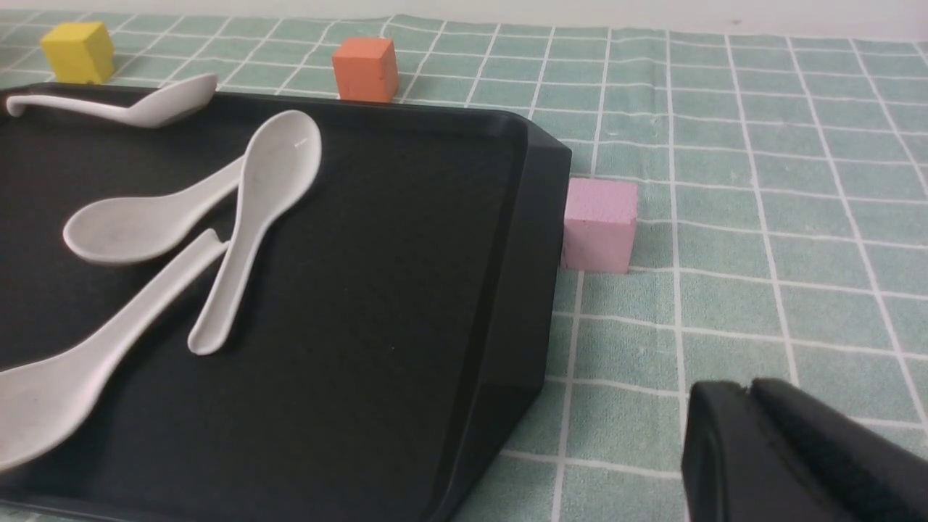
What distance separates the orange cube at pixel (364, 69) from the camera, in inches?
17.6 in
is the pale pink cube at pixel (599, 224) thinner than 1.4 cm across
nope
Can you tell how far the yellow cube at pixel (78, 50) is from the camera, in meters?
0.484 m
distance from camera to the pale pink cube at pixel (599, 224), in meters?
0.318 m
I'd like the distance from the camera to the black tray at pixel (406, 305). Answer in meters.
0.320 m
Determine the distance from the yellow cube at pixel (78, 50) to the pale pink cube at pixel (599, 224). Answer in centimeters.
41.0 cm
